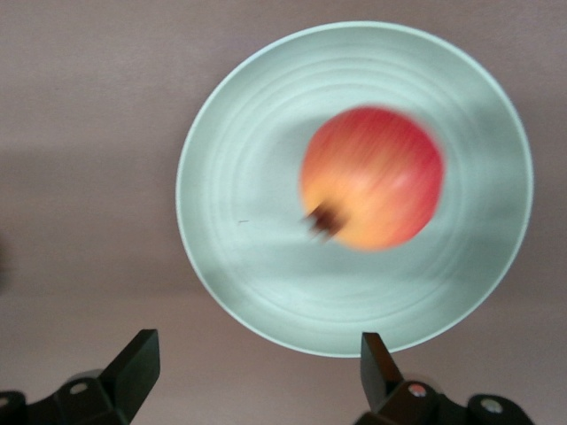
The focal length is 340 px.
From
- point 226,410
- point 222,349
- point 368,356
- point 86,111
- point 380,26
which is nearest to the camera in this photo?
point 368,356

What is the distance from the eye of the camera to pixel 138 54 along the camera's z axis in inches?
8.89

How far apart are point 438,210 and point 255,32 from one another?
6.66 inches

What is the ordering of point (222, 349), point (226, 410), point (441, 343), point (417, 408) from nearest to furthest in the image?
point (417, 408)
point (441, 343)
point (222, 349)
point (226, 410)

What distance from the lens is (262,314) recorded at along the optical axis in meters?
0.261

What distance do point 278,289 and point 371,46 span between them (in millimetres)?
177

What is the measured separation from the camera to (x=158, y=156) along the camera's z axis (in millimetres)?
246

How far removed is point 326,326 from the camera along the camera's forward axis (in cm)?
26.4

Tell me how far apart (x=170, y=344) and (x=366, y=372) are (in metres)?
0.217

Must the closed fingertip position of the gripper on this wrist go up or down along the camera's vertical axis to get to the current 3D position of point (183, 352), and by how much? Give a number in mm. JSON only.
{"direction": "down", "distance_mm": 63}

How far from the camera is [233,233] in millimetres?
249

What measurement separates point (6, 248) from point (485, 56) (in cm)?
38.4

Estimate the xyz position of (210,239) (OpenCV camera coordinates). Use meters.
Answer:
(-0.054, 0.018, 0.246)

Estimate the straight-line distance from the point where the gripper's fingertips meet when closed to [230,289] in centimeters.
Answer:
9.6

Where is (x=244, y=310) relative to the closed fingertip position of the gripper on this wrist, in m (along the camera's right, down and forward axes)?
(-0.020, 0.013, 0.094)

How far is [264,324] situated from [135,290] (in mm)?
114

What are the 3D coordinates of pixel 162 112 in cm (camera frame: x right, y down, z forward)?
(-8.5, -7.1, 23.6)

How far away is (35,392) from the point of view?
13.04 inches

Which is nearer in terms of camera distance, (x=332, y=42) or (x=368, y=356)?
(x=368, y=356)

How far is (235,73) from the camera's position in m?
0.202

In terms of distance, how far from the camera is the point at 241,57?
0.726ft

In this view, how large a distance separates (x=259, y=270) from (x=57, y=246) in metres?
0.169

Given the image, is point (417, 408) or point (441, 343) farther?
point (441, 343)

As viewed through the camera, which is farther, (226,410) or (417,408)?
(226,410)

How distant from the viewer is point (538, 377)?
276mm

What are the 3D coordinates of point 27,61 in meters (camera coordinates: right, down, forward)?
(-0.178, -0.105, 0.233)

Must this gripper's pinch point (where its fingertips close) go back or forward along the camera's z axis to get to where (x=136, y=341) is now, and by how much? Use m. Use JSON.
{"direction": "back", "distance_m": 0.028}
